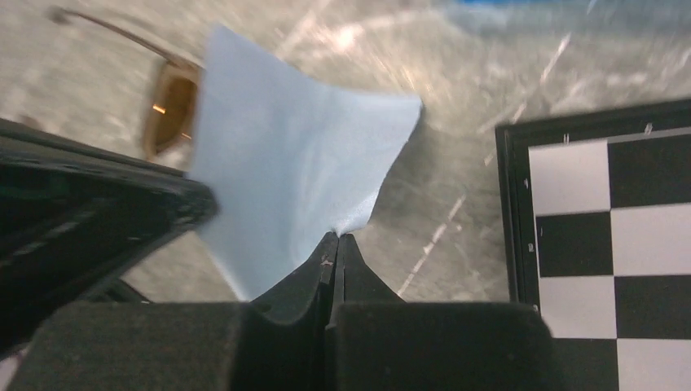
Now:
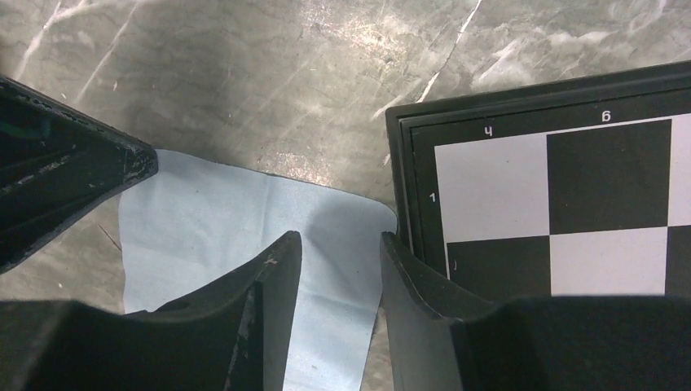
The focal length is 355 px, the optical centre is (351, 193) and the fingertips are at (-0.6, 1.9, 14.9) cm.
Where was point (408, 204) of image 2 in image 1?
[509, 190]
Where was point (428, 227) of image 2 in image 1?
[522, 205]
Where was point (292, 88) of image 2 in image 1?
[421, 111]
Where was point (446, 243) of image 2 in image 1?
[535, 217]
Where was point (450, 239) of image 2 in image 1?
[538, 214]
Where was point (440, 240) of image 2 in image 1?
[531, 214]
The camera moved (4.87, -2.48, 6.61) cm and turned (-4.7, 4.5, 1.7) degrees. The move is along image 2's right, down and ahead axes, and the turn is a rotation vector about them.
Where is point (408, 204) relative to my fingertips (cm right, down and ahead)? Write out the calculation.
Same point in image 1: (509, 190)
Lens distortion: small
With the camera's turn undone = (509, 190) rotated by (4.7, -4.5, -1.7) degrees = (477, 157)
Parallax in x = 477 − 408 = 69 px
Pixels from centre = 477 − 351 = 126 px
Depth = (focal length × move right − pixels from centre × move ahead) ÷ parallax = (355 × 4.87 − 126 × 6.61) ÷ 69 = (1728.85 − 832.86) ÷ 69 = 895.99 ÷ 69 = 13.0 cm
Right of the camera = (x − centre x) × depth ÷ focal length = (408 − 351) × 13.0 ÷ 355 = 2.1 cm
Down from the camera = (y − centre y) × depth ÷ focal length = (204 − 193) × 13.0 ÷ 355 = 0.4 cm
Offset = (right, down, depth) − fingertips = (2.1, 0.4, 13.0) − (-0.6, 1.9, 14.9) = (2.7, -1.5, -1.9) cm
Between the fingers? no
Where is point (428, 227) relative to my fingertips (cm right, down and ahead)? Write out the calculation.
Same point in image 1: (522, 205)
Lens distortion: small
With the camera's turn undone = (522, 205) rotated by (4.7, -4.5, -1.7) degrees = (489, 171)
Parallax in x = 489 − 428 = 61 px
Pixels from centre = 489 − 351 = 138 px
Depth = (focal length × move right − pixels from centre × move ahead) ÷ parallax = (355 × 4.87 − 138 × 6.61) ÷ 61 = (1728.85 − 912.18) ÷ 61 = 816.67 ÷ 61 = 13.4 cm
Right of the camera = (x − centre x) × depth ÷ focal length = (428 − 351) × 13.4 ÷ 355 = 2.9 cm
Down from the camera = (y − centre y) × depth ÷ focal length = (227 − 193) × 13.4 ÷ 355 = 1.3 cm
Offset = (right, down, depth) − fingertips = (2.9, 1.3, 13.4) − (-0.6, 1.9, 14.9) = (3.5, -0.6, -1.5) cm
Between the fingers? maybe
